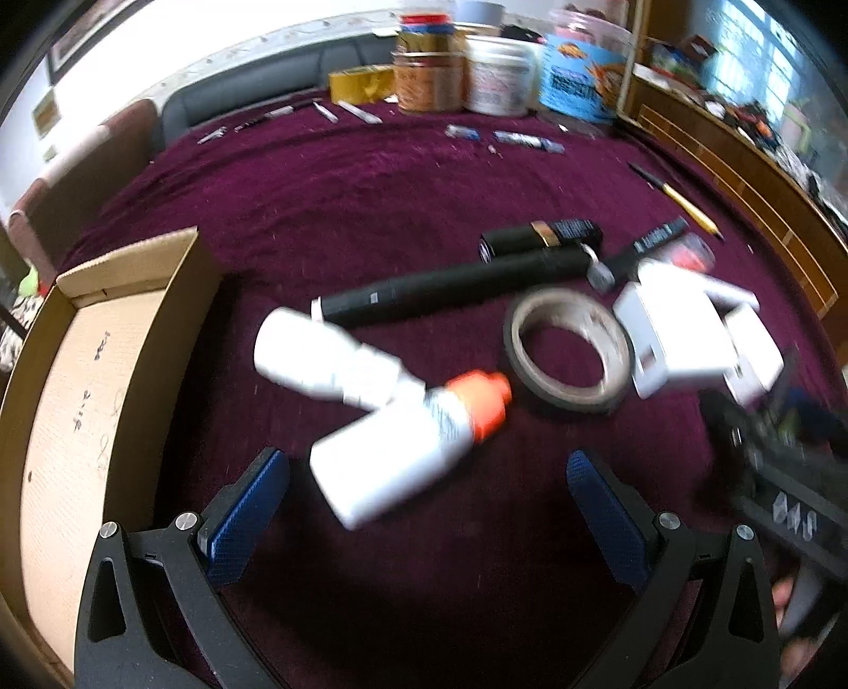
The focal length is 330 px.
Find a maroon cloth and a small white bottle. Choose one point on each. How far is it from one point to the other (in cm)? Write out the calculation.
Maroon cloth: pixel (484, 582), depth ≈ 8.8 cm
Small white bottle: pixel (384, 458), depth ≈ 8.7 cm
Offset across the image ≈ 5.6 cm
Depth offset = 8.8 - 8.7 = 0.1 cm
Straight-line distance = sqrt(offset across the image^2 + depth offset^2) = sqrt(5.6^2 + 0.1^2) = 5.6 cm
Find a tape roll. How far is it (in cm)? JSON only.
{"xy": [557, 307], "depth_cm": 13.2}
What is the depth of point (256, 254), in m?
0.17
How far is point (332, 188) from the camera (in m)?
0.21
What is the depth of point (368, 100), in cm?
33.9
